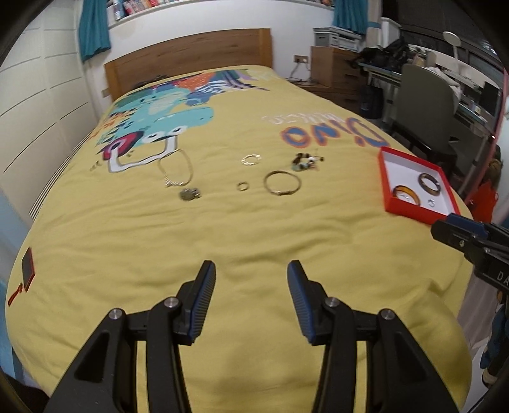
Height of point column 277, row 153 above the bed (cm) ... 0
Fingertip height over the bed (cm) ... 12
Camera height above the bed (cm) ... 24
